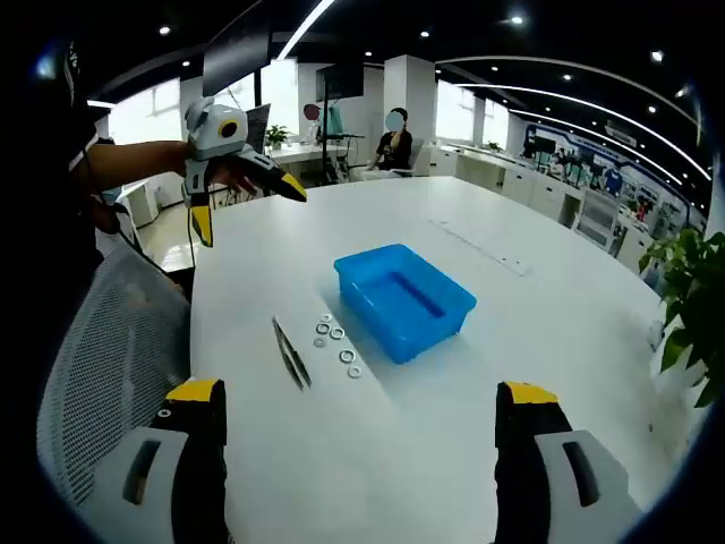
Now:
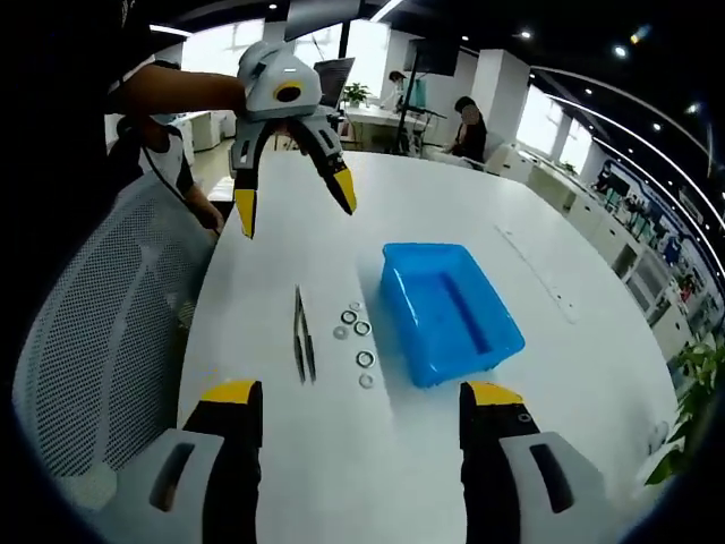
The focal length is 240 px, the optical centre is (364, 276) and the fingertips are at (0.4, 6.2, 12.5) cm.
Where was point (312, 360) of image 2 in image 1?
[304, 368]
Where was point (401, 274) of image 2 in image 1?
[356, 282]
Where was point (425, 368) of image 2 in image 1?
[398, 346]
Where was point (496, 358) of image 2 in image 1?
[457, 321]
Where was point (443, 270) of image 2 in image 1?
[391, 269]
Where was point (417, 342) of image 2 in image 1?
[385, 329]
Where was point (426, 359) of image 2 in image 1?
[396, 339]
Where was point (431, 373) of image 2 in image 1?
[403, 346]
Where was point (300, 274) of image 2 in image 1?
[270, 306]
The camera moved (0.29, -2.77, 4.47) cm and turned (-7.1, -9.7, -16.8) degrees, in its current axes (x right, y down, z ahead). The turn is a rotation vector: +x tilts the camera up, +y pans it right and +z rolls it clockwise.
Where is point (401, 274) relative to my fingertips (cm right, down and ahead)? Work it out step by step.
Same point in image 1: (356, 282)
Lens distortion: small
With the camera's turn undone = (356, 282) rotated by (7.1, 9.7, 16.8) degrees = (399, 256)
Parallax in y = 256 − 274 = -18 px
Pixels from centre = 256 − 276 = -20 px
Depth = (focal length × move down − pixels from centre × move ahead) / parallax = (240 × (-2.77) − (-20) × 4.47) / (-18) = (-664.8 − (-89.4)) / (-18) = -575.4 / (-18) = 32.0 cm
Right of the camera = (x − centre x) × depth / focal length = (401 − 364) × 32.0 / 240 = 4.9 cm
Down from the camera = (y − centre y) × depth / focal length = (274 − 276) × 32.0 / 240 = -0.3 cm
From the fingertips = (right, down, depth) − fingertips = (4.9, -0.3, 32.0) − (0.4, 6.2, 12.5) = (4.5, -6.5, 19.5) cm
If I closed now, would that point be between the fingertips? no
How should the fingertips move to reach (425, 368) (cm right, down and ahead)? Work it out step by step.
Same point in image 1: (398, 346)
Lens distortion: too large to triangulate
Estimated depth ≈ 19.3 cm
Right of the camera ≈ 5.2 cm
Down from the camera ≈ 8.0 cm
From the fingertips = (right, down, depth) − fingertips = (5.2, 8.0, 19.3) − (0.4, 6.2, 12.5) = (4.8, 1.8, 6.8) cm
If I closed now, would that point be between the fingertips? no
